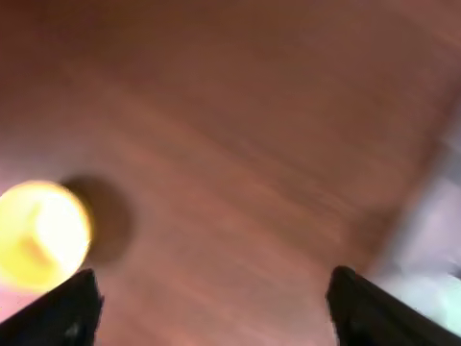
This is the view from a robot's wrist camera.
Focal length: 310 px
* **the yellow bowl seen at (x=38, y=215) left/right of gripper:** left
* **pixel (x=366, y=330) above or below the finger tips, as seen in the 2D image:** below
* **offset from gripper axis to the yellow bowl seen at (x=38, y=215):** 22.9 cm to the left, then 15.0 cm down
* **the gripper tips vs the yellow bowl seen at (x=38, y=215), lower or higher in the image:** lower
